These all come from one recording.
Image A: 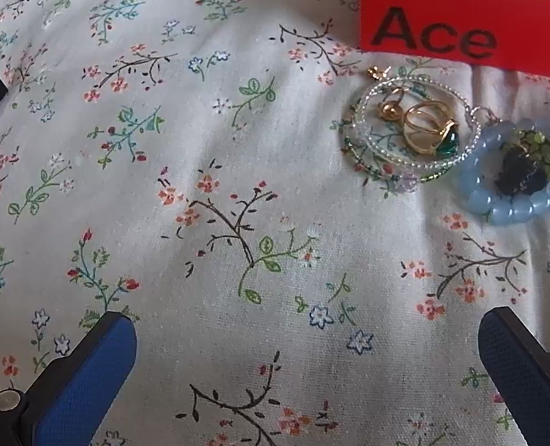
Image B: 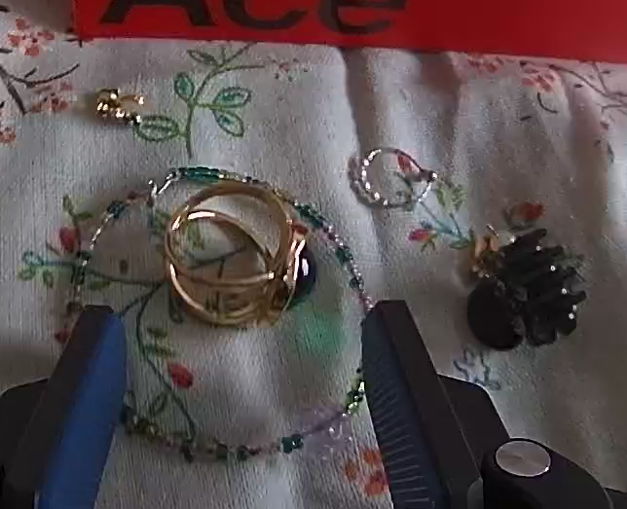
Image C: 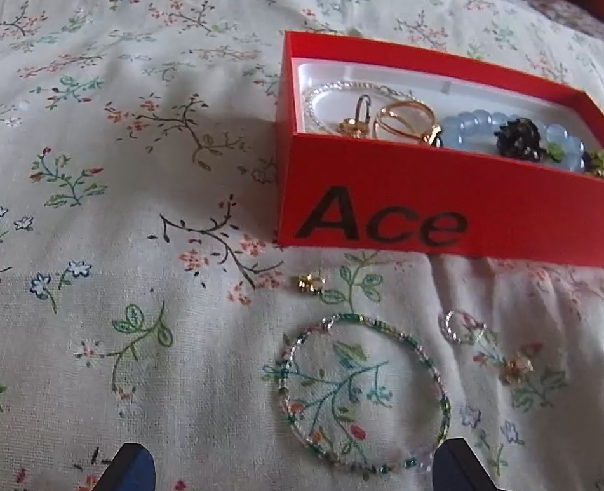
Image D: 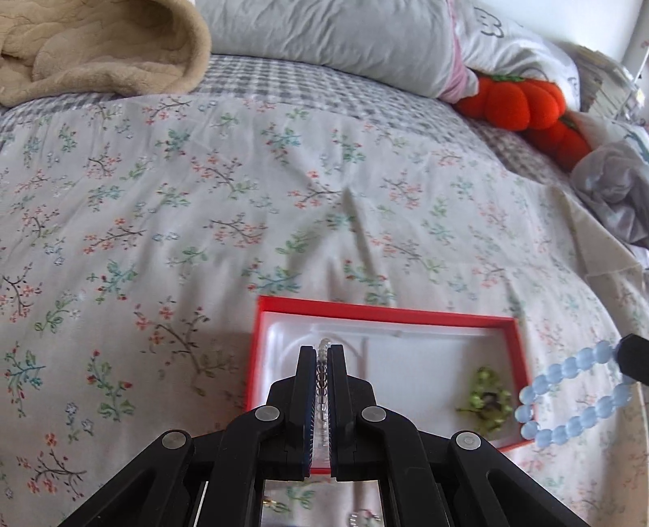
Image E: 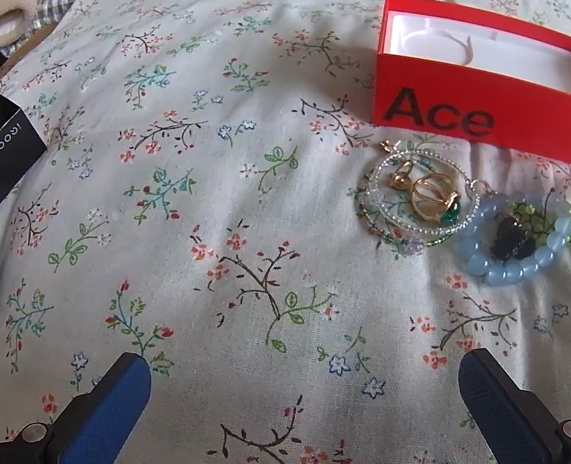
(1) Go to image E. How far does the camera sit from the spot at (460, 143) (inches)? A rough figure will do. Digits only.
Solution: 8
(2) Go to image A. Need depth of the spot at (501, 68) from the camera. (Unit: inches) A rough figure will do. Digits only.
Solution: 8
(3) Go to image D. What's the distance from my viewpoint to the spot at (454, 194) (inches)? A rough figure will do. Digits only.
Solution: 15
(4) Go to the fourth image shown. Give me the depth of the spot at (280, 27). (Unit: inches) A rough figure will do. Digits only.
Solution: 17
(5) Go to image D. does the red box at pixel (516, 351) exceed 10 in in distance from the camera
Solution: No
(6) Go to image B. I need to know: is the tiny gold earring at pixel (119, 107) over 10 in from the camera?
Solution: No
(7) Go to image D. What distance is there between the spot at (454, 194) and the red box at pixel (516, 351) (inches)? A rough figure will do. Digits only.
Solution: 10
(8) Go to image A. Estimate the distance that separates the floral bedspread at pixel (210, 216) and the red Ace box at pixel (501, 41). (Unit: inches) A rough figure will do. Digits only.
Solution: 7
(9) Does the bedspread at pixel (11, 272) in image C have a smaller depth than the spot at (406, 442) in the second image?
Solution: No
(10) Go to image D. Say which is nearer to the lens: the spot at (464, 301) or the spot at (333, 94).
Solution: spot at (464, 301)
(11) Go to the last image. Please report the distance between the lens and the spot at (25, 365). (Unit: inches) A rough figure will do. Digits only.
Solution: 6
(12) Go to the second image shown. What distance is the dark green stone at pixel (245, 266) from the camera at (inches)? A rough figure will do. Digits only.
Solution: 6
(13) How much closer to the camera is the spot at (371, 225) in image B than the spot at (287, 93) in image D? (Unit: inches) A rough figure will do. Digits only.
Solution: 8
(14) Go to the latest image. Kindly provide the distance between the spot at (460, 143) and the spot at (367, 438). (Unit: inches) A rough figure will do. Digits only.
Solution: 7
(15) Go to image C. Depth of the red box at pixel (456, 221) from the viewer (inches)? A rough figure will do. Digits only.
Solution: 7
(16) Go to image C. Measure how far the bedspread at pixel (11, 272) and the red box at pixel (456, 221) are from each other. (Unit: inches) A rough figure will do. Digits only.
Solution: 7
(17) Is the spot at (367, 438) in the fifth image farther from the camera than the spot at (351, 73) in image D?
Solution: No
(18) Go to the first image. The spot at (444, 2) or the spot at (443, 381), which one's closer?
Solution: spot at (443, 381)
